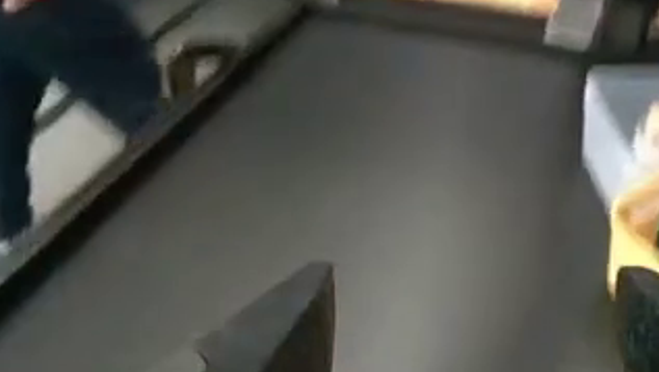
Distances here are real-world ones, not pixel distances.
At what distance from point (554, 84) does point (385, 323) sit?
1.156ft

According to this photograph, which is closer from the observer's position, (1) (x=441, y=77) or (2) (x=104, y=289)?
(2) (x=104, y=289)

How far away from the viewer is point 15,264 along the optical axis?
1.531 ft

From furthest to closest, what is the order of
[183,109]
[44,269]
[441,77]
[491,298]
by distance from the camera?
[441,77] > [183,109] > [44,269] > [491,298]

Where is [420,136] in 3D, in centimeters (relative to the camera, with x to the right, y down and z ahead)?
(8.3, -4.5, 59.7)

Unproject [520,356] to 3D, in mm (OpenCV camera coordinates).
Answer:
(117, 104, 403)

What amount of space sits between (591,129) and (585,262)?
4.88 inches

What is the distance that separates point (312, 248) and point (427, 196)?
0.343 feet

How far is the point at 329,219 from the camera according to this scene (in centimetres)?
51.3

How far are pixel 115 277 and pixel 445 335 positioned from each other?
0.747 feet

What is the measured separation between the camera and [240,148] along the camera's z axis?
1.937ft

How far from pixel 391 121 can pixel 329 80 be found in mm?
98

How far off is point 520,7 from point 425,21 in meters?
0.12

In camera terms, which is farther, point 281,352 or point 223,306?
point 223,306

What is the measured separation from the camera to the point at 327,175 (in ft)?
1.82

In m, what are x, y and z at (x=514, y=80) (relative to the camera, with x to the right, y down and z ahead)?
(0.189, -0.108, 0.668)

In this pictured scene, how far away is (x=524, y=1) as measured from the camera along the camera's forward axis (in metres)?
0.80

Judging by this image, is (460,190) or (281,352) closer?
(281,352)

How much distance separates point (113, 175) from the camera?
0.54m

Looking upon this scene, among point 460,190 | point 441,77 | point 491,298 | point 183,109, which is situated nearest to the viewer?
point 491,298

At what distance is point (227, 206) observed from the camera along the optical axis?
53.0cm

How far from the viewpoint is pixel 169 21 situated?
295.3 centimetres

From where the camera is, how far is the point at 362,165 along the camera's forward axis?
0.57 m
